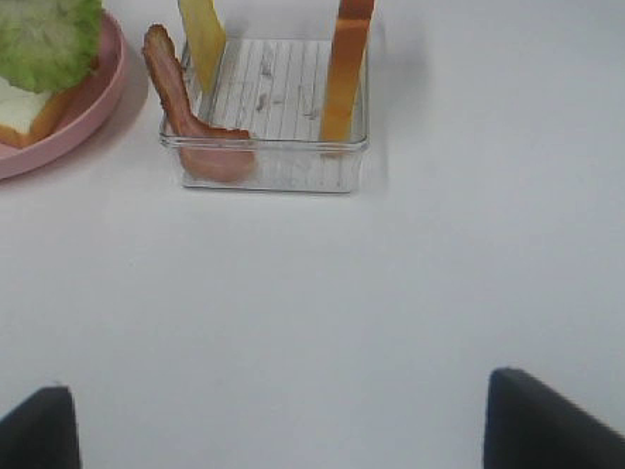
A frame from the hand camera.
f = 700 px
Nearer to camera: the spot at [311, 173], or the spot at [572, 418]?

The spot at [572, 418].

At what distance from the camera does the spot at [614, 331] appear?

~16.0 inches.

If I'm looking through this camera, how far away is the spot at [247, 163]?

~18.0 inches.

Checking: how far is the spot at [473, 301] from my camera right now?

~16.5 inches.

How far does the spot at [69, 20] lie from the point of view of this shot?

~18.8 inches.

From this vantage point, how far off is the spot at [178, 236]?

~17.7 inches.

